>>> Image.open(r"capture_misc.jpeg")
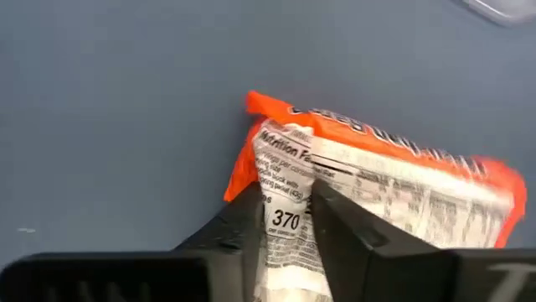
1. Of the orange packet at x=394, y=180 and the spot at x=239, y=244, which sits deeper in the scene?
orange packet at x=394, y=180
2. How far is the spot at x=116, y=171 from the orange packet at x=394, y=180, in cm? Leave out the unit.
11.4
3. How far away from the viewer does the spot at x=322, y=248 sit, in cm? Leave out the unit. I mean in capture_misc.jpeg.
9.1
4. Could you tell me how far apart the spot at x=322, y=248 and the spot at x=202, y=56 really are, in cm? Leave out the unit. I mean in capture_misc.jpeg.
8.8
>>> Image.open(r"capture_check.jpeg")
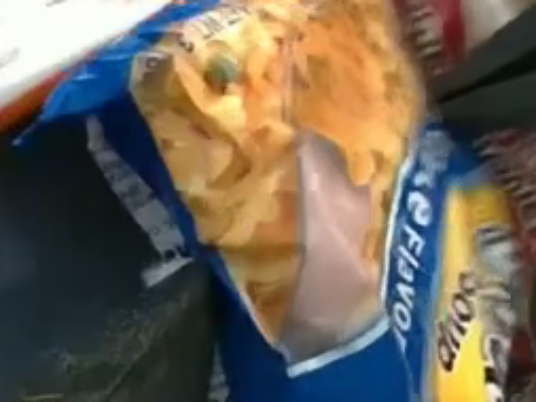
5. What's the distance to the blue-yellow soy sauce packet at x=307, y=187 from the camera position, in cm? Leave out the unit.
11.0
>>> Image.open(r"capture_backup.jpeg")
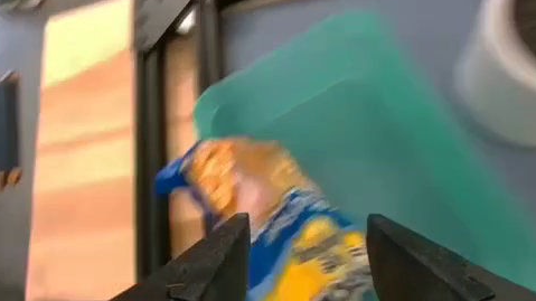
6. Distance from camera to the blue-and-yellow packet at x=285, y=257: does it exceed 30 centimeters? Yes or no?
no
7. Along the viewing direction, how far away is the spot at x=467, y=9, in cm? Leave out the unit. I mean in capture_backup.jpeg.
26.9
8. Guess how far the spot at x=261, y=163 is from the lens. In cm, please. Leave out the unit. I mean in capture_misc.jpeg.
9.6
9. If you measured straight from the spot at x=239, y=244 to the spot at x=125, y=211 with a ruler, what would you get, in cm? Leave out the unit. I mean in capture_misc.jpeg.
8.2
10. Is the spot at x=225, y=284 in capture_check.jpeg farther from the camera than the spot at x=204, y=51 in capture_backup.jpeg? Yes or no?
no
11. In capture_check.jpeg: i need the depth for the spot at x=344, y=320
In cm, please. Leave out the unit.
10.9
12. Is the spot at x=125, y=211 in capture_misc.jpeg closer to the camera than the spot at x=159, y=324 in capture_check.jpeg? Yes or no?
no
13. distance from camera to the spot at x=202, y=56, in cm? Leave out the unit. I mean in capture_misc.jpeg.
11.4
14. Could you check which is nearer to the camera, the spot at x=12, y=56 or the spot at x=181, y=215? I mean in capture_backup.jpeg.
spot at x=181, y=215
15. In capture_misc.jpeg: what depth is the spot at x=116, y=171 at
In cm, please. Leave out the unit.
11.7
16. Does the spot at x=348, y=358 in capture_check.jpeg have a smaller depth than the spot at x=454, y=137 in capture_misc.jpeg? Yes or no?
yes
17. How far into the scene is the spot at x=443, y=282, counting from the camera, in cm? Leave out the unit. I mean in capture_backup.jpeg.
6.4
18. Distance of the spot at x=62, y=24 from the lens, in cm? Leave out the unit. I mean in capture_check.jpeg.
11.1
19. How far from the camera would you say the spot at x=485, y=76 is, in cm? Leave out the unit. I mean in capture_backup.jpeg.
21.1
